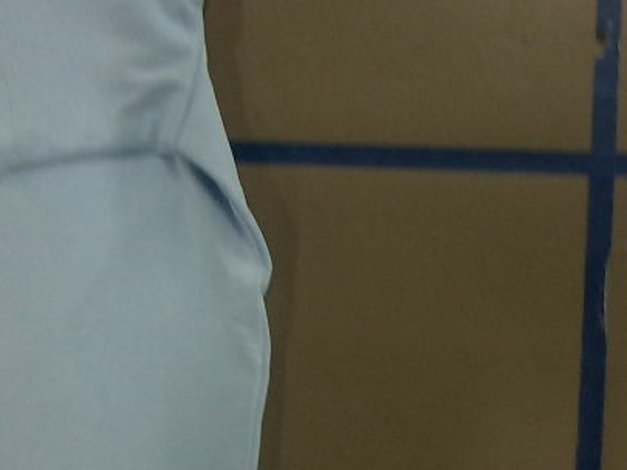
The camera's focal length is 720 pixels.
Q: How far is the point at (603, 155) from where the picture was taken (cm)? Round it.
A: Around 28 centimeters
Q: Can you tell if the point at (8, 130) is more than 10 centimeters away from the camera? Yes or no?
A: Yes
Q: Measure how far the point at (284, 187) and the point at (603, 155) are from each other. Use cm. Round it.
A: Around 13 centimeters
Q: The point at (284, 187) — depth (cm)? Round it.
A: Around 30 centimeters
